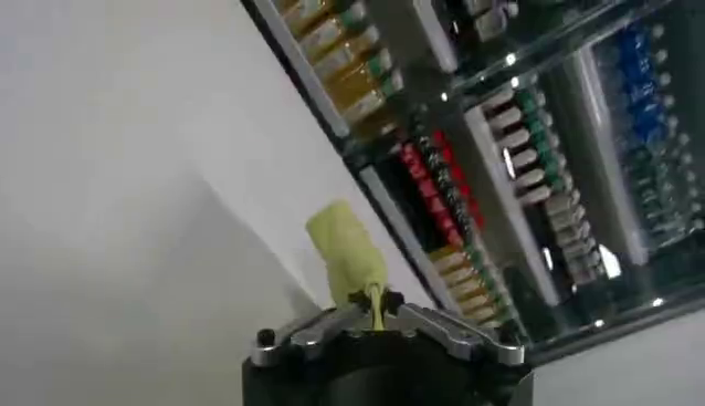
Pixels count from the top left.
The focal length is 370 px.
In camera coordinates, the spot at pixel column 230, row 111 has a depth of 12.6 in.
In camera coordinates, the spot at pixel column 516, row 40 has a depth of 37.4 in.
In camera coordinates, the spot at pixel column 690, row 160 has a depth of 48.5 in.
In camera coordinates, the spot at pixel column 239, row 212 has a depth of 10.4 in.
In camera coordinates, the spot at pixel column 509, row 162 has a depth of 46.5 in.
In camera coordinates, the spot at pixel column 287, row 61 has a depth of 43.3 in.
